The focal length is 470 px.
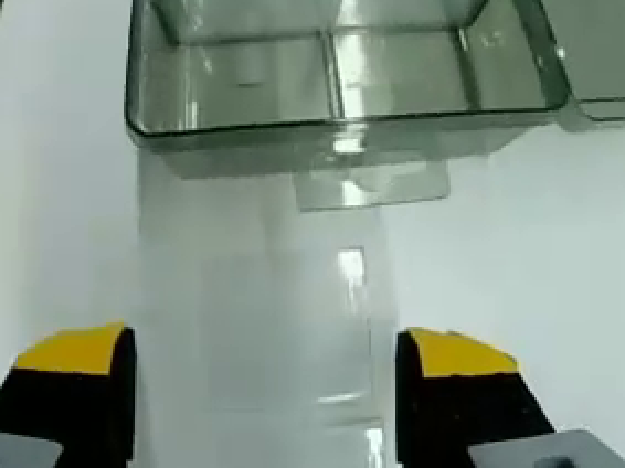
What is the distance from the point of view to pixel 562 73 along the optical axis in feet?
0.37

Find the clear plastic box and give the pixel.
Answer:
(332,102)

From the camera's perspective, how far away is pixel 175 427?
13.8cm

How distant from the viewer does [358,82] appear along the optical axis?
0.505 ft

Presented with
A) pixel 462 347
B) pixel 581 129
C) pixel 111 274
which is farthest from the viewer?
pixel 111 274

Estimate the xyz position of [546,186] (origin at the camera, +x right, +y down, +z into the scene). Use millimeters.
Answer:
(86, -13, 156)

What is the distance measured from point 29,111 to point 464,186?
0.16 m

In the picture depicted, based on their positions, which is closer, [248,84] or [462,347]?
[462,347]

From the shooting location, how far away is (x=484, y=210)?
154mm

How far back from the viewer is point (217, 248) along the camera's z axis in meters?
0.15

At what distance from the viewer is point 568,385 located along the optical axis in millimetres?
147

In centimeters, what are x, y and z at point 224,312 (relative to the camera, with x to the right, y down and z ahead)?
(-2.7, 2.5, 14.4)

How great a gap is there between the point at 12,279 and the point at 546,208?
190 mm

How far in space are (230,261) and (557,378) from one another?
0.12m

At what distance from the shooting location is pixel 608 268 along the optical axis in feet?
0.51

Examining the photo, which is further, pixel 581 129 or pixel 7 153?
pixel 7 153

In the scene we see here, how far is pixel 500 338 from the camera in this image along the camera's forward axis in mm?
149

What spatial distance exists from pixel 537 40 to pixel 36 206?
17.3 cm
